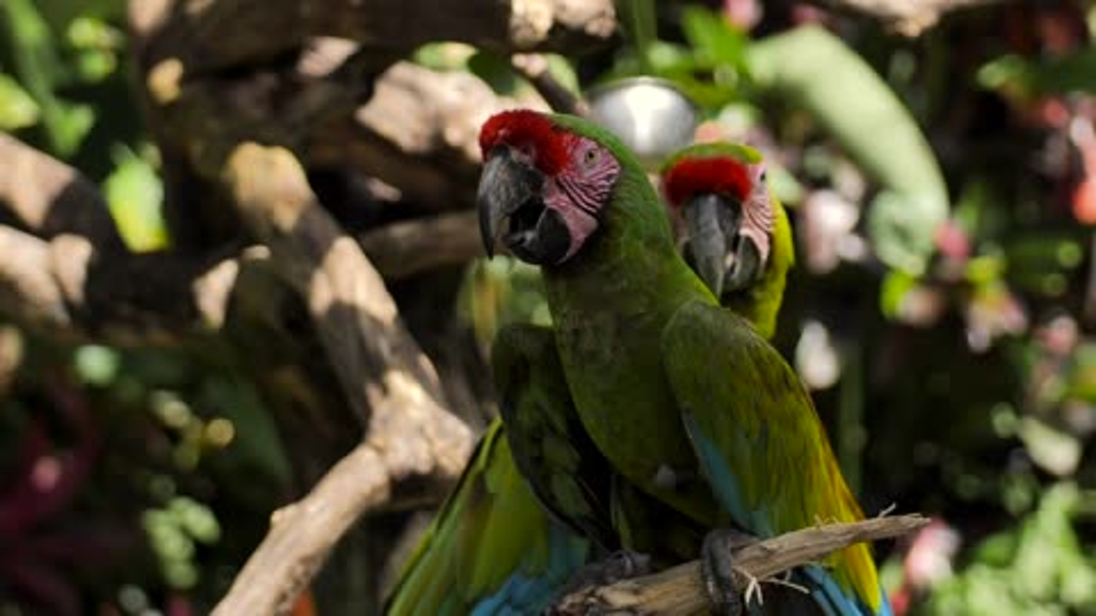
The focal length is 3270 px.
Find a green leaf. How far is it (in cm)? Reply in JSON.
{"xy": [861, 135], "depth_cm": 331.4}
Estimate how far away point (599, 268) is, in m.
2.312
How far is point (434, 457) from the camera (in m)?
2.665
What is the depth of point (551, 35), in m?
2.635
